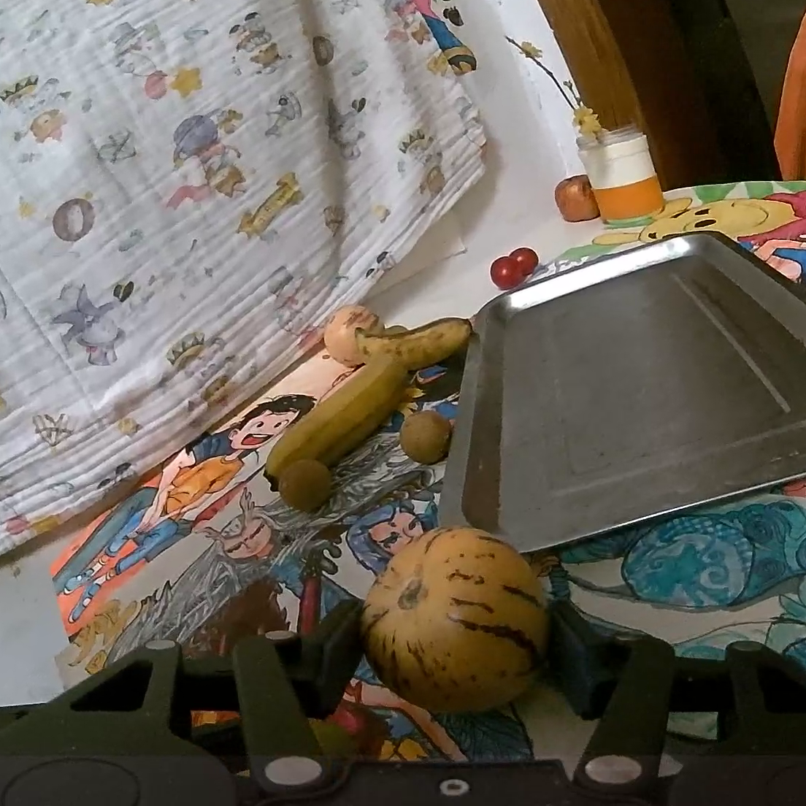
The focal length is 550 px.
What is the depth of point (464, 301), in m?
0.51
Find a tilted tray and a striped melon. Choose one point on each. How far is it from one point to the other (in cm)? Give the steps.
Tilted tray: at (661, 388), depth ≈ 25.5 cm
Striped melon: at (456, 622), depth ≈ 12.9 cm
Gap across the image ≈ 13.0 cm
Depth gap = 25.5 - 12.9 = 12.6 cm
Straight-line distance = √(gap across the image² + depth gap²) = √(13.0² + 12.6²) = 18.1 cm
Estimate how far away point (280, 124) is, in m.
0.39
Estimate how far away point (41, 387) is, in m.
0.33
